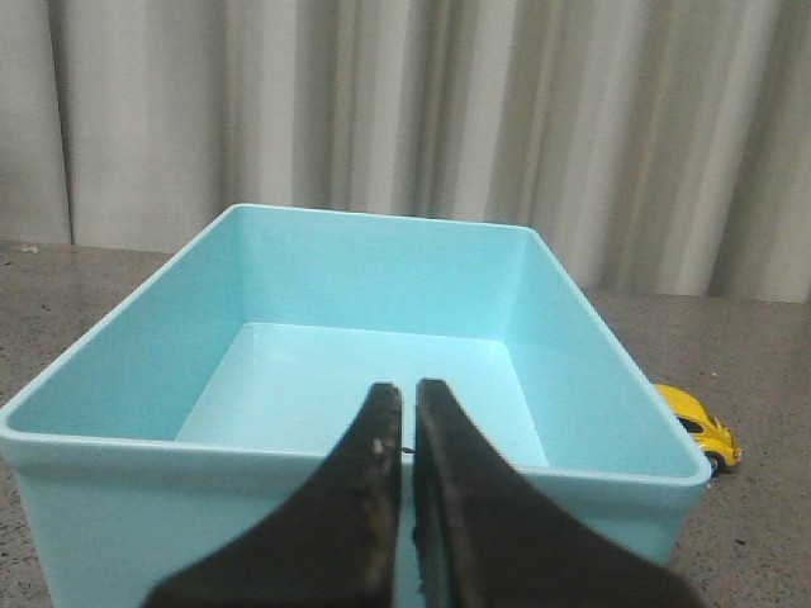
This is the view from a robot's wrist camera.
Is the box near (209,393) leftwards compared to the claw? Yes.
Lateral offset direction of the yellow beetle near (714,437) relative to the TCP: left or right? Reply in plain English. To center on the yellow beetle near (714,437), the arm must translate right.
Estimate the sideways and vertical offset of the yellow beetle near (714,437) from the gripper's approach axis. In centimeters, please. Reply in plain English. The alignment correction needed for the yellow beetle near (714,437) in the gripper frame is 19.2 cm to the right and 15.5 cm down.
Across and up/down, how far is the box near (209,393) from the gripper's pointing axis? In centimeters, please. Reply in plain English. To line the gripper up with the box near (209,393) in its own frame, it should move 12.6 cm to the left and 14.4 cm down.
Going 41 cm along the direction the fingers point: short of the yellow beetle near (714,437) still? No.
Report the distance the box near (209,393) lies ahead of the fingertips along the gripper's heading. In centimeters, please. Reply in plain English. The along-axis distance from the fingertips to the box near (209,393) works out to 26.6 cm.
